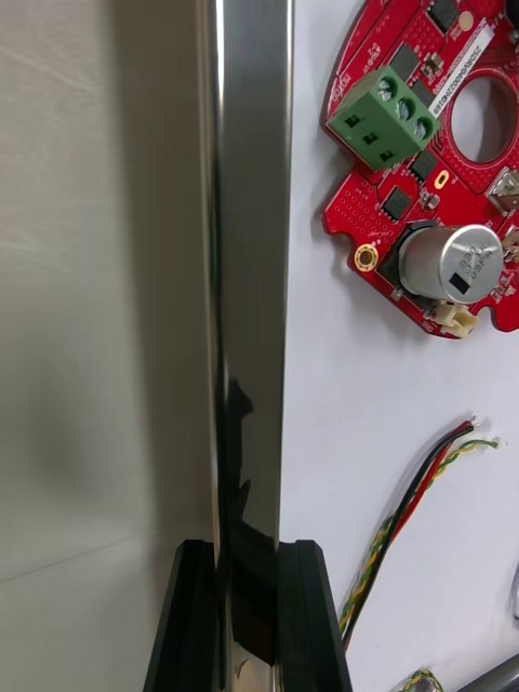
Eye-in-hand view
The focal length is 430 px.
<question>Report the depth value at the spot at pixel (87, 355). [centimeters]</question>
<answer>10.3 cm</answer>
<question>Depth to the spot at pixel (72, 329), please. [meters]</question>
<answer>0.099 m</answer>
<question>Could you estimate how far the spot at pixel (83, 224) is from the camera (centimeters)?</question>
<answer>9.3 cm</answer>
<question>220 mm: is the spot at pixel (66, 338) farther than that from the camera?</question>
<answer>no</answer>
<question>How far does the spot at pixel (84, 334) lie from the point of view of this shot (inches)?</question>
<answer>4.0 in</answer>
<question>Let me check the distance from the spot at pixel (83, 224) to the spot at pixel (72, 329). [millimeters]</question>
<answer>24 mm</answer>
